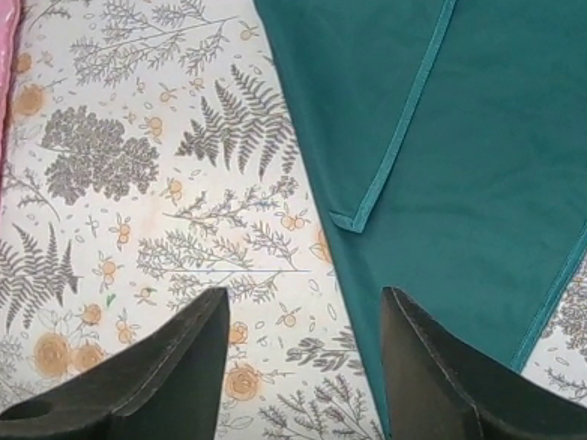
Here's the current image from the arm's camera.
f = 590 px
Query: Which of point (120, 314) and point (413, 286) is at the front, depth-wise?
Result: point (413, 286)
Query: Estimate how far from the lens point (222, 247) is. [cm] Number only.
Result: 48.4
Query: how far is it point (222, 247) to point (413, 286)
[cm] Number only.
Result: 15.8
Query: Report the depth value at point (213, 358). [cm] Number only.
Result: 13.0
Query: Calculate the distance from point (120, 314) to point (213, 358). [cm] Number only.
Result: 40.7
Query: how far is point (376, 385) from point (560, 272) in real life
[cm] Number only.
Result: 15.2
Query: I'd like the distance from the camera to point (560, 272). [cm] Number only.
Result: 39.4
